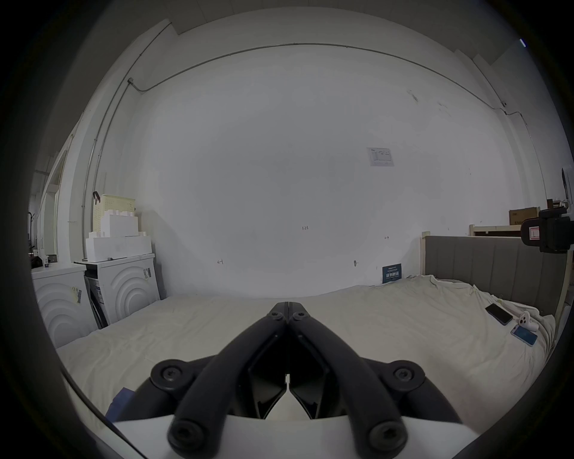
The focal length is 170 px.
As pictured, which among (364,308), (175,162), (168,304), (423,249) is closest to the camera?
(364,308)

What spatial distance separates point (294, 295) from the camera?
1.162 metres

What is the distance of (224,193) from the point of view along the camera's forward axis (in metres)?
1.205

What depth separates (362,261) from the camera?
3.761 feet

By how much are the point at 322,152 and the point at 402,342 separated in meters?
1.248

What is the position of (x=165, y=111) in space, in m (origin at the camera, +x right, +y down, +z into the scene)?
(-1.363, -1.332, 1.255)

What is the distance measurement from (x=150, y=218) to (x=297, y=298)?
1474mm

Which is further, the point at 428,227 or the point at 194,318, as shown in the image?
the point at 428,227

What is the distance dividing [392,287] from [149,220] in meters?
2.081

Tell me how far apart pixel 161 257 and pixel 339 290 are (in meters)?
1.518

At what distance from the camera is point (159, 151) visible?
49.12 inches

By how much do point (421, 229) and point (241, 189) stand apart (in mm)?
1478

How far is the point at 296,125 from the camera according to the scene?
1.183 meters

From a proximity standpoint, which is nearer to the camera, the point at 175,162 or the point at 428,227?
the point at 428,227

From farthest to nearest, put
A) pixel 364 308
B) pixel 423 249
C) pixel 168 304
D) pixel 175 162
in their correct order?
pixel 175 162
pixel 423 249
pixel 168 304
pixel 364 308

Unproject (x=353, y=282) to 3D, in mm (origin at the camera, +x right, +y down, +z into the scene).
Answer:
(484, 385, 1145)

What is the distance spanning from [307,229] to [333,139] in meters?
0.731

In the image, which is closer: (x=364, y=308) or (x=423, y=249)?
(x=364, y=308)

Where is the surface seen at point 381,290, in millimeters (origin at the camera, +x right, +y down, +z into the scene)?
(615, 393, 950)

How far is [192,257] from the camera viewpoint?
1.213 m

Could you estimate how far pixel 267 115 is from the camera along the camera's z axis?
3.922 feet

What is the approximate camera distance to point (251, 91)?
120.7cm

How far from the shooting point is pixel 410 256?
1124mm
